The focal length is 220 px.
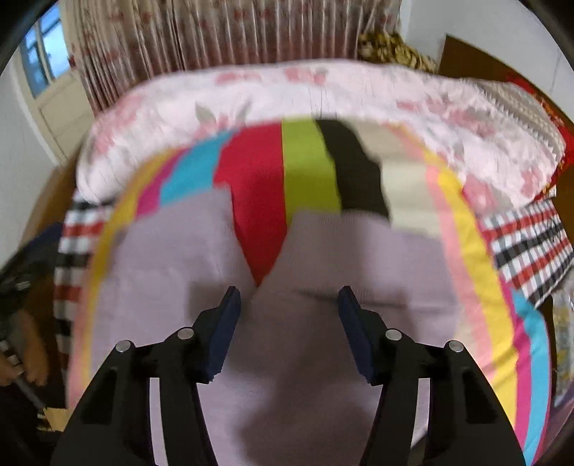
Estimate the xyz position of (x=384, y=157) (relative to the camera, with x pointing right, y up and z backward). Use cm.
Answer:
(9.4, 8.0, -19.5)

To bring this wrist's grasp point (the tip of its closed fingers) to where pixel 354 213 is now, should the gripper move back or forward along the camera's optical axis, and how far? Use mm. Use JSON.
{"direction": "forward", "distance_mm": 33}

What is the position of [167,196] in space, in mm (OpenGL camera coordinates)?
(-122, 41, -195)

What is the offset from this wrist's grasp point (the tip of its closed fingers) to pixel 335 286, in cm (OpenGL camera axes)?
(2.7, 0.6, -0.3)

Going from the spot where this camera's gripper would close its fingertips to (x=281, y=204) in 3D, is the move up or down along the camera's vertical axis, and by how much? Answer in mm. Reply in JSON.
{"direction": "up", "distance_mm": 62}

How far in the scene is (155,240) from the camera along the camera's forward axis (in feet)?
0.548

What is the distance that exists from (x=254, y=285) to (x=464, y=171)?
0.516 metres

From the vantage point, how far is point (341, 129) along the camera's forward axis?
23.6 centimetres

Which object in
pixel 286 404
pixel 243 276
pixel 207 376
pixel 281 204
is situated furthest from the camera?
pixel 281 204

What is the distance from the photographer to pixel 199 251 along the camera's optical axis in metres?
0.156

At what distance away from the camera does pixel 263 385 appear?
10.5 centimetres

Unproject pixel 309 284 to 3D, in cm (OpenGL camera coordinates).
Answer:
(1.2, -2.8, -13.3)

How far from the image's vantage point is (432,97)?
0.681 meters

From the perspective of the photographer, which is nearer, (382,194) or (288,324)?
(288,324)

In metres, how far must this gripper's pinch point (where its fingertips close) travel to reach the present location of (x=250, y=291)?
0.028

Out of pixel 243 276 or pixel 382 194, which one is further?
pixel 382 194

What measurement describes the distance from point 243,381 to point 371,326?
3.15 inches

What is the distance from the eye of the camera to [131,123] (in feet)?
1.341

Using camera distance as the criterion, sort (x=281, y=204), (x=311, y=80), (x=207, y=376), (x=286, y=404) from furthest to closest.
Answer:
(x=311, y=80)
(x=281, y=204)
(x=286, y=404)
(x=207, y=376)

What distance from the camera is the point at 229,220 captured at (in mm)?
166

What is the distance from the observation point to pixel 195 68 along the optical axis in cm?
114.9

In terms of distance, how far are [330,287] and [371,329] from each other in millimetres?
53

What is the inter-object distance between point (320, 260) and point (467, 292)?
14.0 centimetres

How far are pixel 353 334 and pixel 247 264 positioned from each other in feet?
0.285

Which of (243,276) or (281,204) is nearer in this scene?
(243,276)

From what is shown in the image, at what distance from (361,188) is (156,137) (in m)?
0.500

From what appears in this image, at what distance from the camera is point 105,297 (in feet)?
0.477
